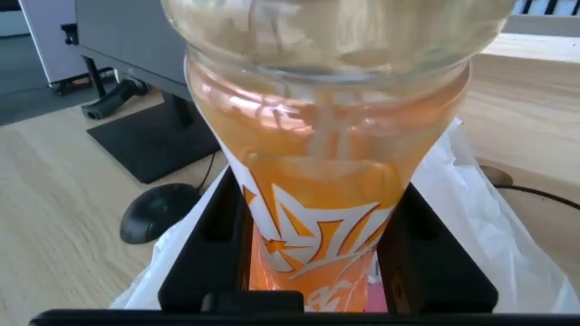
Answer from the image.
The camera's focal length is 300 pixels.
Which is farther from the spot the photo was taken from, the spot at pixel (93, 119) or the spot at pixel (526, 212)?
The more distant is the spot at pixel (93, 119).

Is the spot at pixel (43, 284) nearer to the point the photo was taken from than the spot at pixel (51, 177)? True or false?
true

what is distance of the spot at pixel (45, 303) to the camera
25.0 centimeters from the camera.

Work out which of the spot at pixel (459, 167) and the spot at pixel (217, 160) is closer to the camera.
Closer: the spot at pixel (459, 167)

